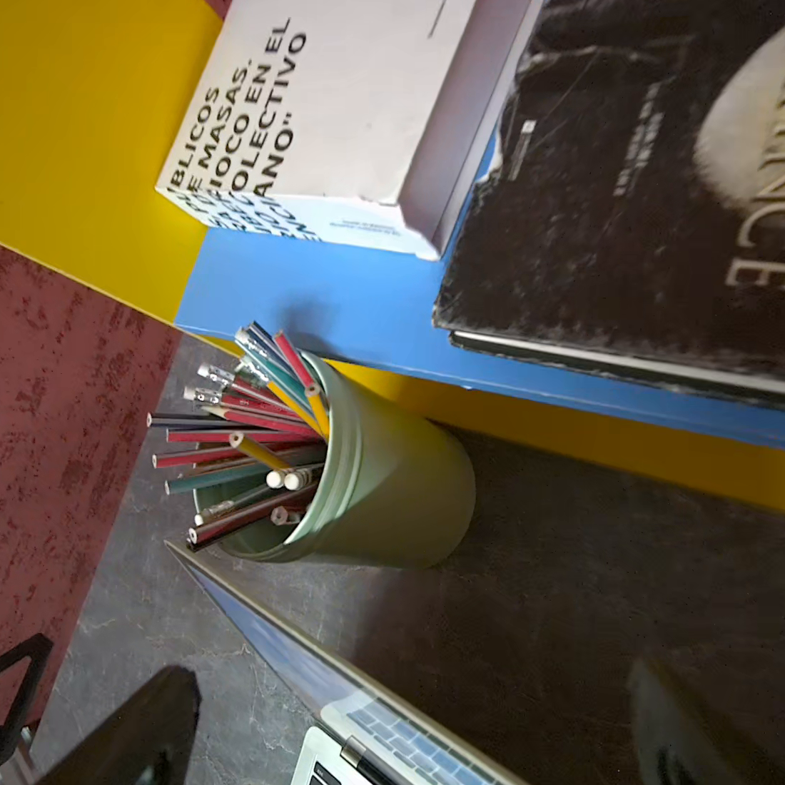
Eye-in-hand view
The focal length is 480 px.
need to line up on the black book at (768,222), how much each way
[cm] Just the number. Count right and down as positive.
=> [10.4, -7.3]
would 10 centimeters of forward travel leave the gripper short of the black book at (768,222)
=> no
